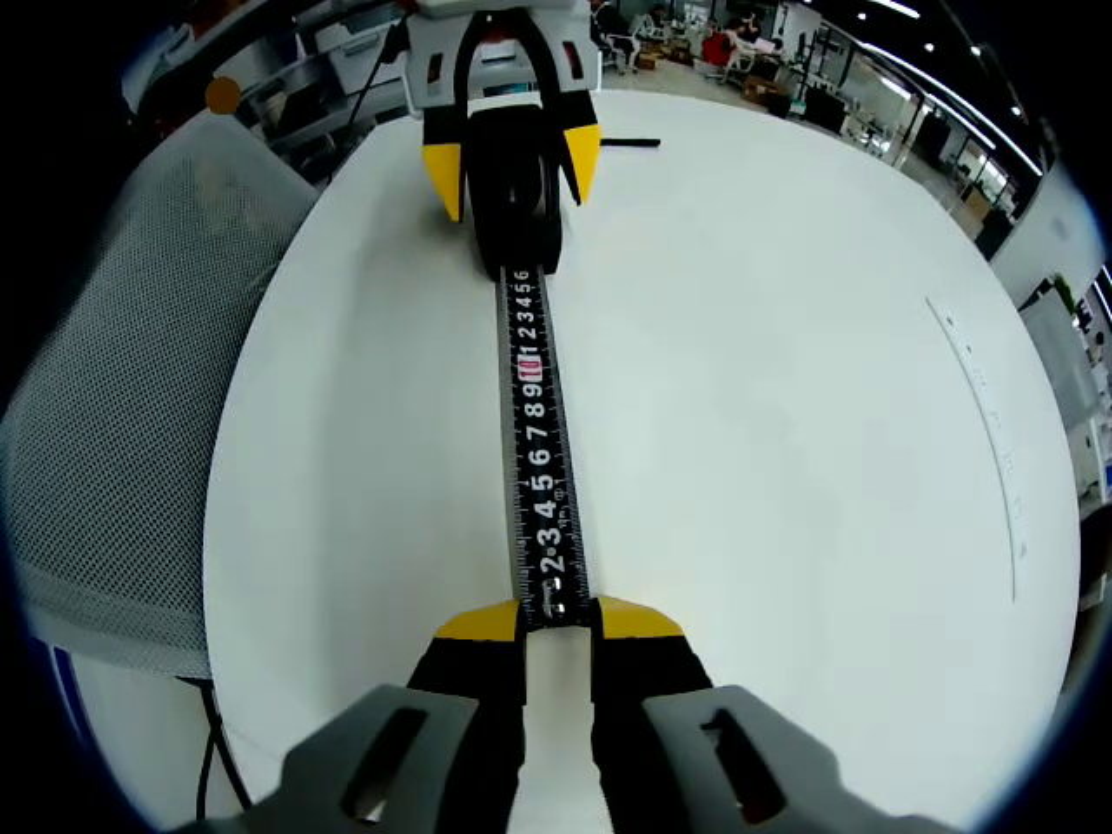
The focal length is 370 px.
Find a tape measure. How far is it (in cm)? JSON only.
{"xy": [553, 595], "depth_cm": 11.3}
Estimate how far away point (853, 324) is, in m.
0.176
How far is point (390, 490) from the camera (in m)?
0.142
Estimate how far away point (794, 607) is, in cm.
11.7
